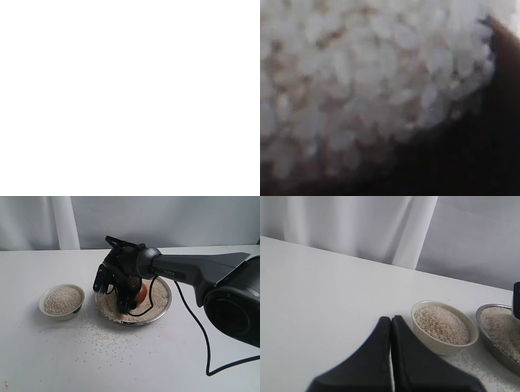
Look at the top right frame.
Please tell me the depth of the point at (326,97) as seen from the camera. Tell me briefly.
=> Maybe 80 millimeters.
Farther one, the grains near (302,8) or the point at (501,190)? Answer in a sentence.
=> The point at (501,190) is more distant.
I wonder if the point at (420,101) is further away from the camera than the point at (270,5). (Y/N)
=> Y
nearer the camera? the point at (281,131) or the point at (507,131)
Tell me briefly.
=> Should be the point at (281,131).
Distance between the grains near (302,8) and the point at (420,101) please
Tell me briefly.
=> Best guess: 32 millimeters.
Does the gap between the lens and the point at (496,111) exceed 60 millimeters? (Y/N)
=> Y
